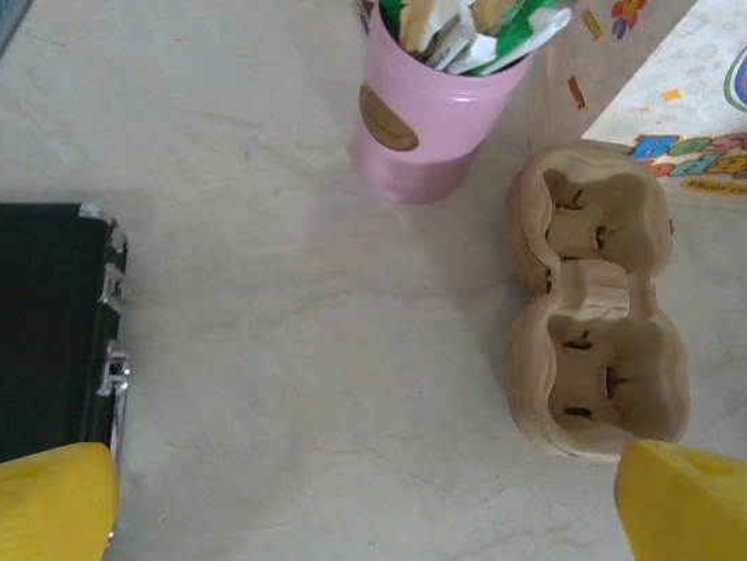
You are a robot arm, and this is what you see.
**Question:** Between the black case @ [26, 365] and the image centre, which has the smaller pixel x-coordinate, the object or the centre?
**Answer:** the object

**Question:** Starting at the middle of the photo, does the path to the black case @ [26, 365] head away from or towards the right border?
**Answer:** away from

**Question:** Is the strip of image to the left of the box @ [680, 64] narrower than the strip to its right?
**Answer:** no

